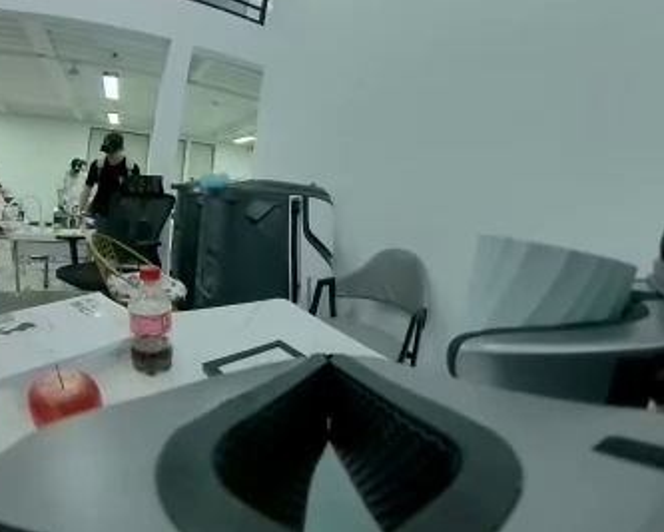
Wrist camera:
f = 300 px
Measured from the camera, the closer of pixel (x=178, y=92) and pixel (x=583, y=34) is pixel (x=583, y=34).
Weighing pixel (x=126, y=218) against pixel (x=134, y=122) for camera distance, the nearer is pixel (x=126, y=218).
Pixel (x=230, y=323) has a depth from the camera of 0.61 meters.
Relative to the camera, pixel (x=70, y=40) sits at a depth of 1.83 meters.
The distance from the camera to pixel (x=214, y=18) comes out to 2.12 meters.
